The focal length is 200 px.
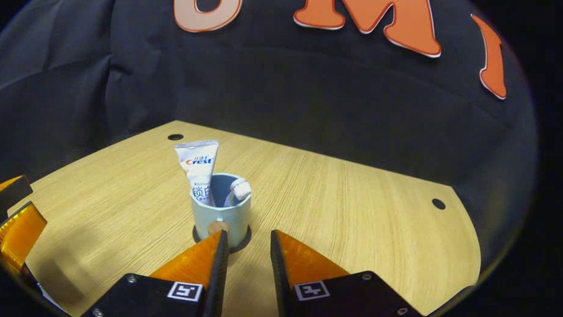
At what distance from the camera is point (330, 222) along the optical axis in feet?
1.130

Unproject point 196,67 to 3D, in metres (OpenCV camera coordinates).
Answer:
(-0.225, -0.288, 0.445)

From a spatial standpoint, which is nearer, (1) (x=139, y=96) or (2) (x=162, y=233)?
(2) (x=162, y=233)

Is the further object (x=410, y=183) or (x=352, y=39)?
(x=410, y=183)

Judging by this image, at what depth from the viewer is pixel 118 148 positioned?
1.514 feet

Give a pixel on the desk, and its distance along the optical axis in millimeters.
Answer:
(341,213), 372 millimeters

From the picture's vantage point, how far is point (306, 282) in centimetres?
8.2

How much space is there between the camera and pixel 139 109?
0.554m

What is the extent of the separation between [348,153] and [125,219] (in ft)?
1.689

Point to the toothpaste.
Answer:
(199, 170)

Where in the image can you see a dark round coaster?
(244, 244)

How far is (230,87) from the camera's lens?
0.456 meters

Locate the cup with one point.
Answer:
(221, 213)

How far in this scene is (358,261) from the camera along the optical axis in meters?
0.258

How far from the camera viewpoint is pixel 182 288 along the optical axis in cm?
6.1

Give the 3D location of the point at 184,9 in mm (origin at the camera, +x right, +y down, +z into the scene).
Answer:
(-242, -477, 336)

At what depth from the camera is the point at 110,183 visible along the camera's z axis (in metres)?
0.318

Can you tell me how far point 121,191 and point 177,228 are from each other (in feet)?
0.596

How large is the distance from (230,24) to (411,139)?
52.0 cm

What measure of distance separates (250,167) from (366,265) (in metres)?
0.363

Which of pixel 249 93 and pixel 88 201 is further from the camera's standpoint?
pixel 249 93
